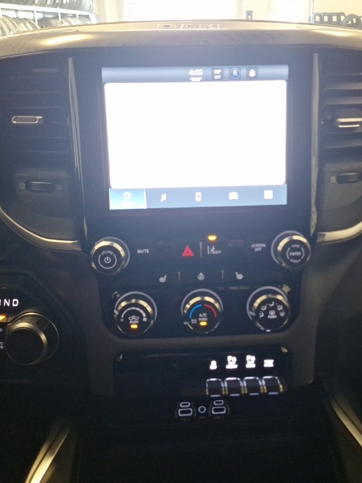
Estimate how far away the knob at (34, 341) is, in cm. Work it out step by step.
Edge pixels: (3, 338), (59, 338)
Real size ≈ 5.9 cm
Size in pixels = 59 − 3 = 56 px
Focal length ≈ 430 px
Distance from the camera = focal length × real size / size in pixels = 430 × 5.9 / 56 = 45.3 cm
